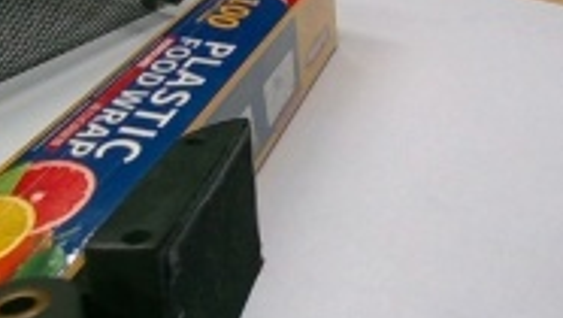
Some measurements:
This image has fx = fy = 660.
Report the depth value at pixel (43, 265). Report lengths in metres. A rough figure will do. 0.19 metres.
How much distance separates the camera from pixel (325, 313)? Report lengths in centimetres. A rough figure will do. 24 centimetres.
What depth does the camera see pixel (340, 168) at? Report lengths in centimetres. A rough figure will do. 30 centimetres.
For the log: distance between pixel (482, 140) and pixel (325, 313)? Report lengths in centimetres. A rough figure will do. 13 centimetres.
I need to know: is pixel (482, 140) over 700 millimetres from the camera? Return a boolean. False
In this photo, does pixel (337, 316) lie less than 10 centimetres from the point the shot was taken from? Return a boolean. False
